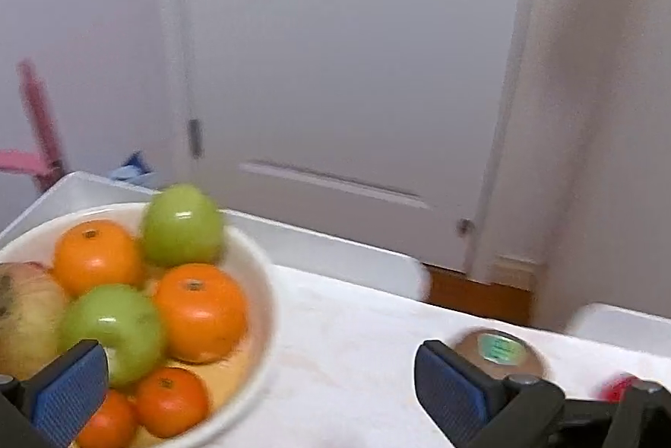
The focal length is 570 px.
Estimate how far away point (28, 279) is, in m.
0.279
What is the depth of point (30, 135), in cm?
97.3
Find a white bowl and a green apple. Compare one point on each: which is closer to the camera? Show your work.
White bowl: pixel (247, 263), depth: about 34.5 cm
Green apple: pixel (116, 315), depth: about 26.1 cm
Compare the depths: 26.1 < 34.5
Closer to the camera: green apple
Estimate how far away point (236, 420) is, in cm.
28.9
